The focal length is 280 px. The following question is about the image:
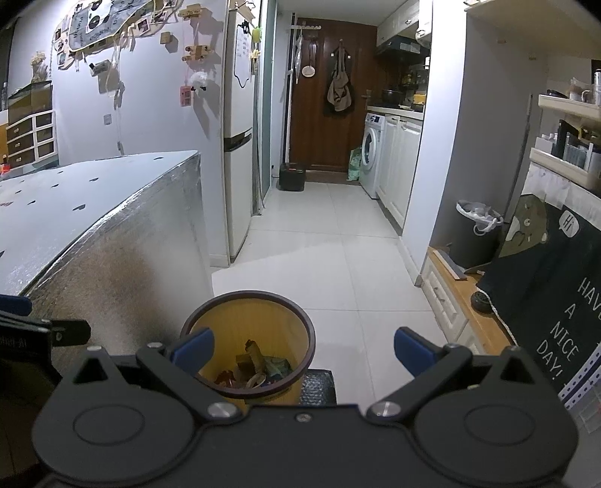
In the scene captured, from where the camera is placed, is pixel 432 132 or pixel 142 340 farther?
pixel 432 132

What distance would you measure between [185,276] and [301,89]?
288.2 cm

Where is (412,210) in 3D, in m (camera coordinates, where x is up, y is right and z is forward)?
(0.308, 0.647, 1.622)

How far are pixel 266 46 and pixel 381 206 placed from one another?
166.8 centimetres

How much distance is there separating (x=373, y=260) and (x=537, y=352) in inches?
45.48

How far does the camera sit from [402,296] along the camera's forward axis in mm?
1403

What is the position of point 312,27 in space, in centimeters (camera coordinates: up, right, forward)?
(249.3, 5.9, 221.5)

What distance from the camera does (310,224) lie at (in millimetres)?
2058

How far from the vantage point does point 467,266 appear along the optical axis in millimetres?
1164

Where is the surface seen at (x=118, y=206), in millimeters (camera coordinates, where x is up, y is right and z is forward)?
(85, -294, 357)

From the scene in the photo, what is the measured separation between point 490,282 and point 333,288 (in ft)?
2.540

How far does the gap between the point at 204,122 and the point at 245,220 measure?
76.6cm

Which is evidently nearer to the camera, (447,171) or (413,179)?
(447,171)

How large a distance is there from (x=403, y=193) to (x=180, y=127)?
1.462m

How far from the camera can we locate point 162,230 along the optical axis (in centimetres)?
50.6

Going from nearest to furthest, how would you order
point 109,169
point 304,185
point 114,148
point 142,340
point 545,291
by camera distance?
1. point 142,340
2. point 109,169
3. point 545,291
4. point 114,148
5. point 304,185

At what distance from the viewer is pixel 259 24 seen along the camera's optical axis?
1281 millimetres

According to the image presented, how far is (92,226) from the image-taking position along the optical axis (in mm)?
297

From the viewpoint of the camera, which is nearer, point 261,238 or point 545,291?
point 545,291

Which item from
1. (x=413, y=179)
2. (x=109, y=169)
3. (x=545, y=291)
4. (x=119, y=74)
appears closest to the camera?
(x=109, y=169)

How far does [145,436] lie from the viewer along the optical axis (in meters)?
0.041

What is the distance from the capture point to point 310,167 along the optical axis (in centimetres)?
320.9

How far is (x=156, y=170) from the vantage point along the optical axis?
517 mm
